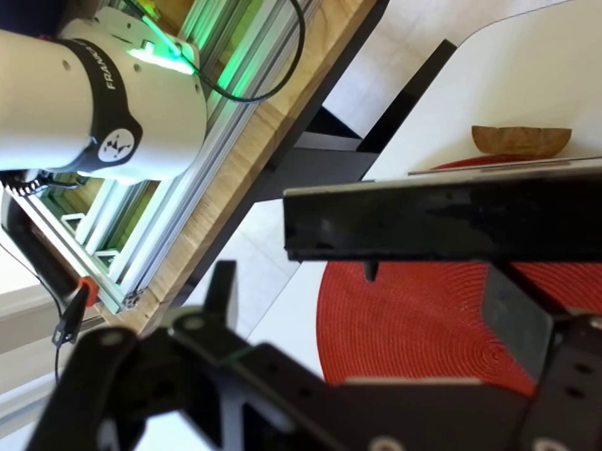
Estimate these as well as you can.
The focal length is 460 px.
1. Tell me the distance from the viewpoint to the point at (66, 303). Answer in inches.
24.6 in
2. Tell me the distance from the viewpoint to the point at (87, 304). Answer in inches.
24.3 in
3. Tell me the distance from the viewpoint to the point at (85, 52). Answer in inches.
15.8 in
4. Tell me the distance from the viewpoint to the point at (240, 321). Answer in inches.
58.1 in
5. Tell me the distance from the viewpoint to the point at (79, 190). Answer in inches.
24.5 in
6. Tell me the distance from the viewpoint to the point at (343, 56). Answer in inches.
20.4 in
